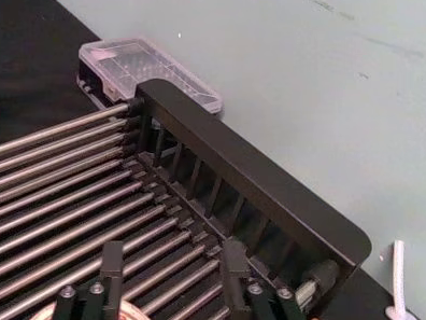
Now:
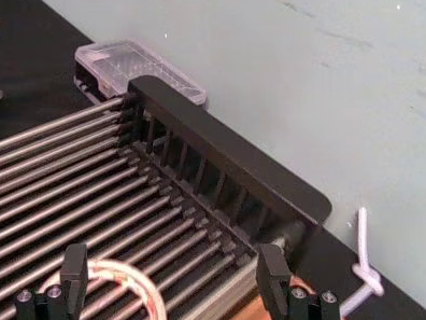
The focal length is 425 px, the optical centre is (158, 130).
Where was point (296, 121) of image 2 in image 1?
[324, 137]
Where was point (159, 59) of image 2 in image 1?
[171, 61]
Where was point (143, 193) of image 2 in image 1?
[148, 212]
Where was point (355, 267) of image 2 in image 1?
[389, 311]
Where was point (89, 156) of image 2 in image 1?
[89, 167]
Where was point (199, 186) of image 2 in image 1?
[212, 208]
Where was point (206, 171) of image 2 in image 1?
[220, 191]
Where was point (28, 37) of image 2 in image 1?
[30, 31]
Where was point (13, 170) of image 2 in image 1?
[0, 183]
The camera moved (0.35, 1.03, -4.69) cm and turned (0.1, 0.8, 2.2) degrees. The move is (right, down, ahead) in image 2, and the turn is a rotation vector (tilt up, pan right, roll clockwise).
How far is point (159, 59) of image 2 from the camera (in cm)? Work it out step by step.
Match in image 1: (171, 61)
Lens distortion: small
Corrected for the turn = (171, 61) rotated by (-0.1, -0.8, -2.2) degrees = (162, 61)
Parallax in x = 162 - 159 = 3 px, too small to triangulate
Estimated depth: about 53.3 cm
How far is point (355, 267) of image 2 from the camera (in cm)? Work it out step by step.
Match in image 1: (389, 311)
Lens distortion: small
Corrected for the turn = (389, 311) rotated by (-0.1, -0.8, -2.2) degrees = (388, 302)
Parallax in y = 302 - 267 = 35 px
Pixels from centre = 302 - 130 = 172 px
Depth = (focal length * move down - pixels from centre * move ahead) / parallax = (425 * 1.03 - 172 * (-4.69)) / 35 = (437.75 - (-806.68)) / 35 = 1244.43 / 35 = 35.6 cm
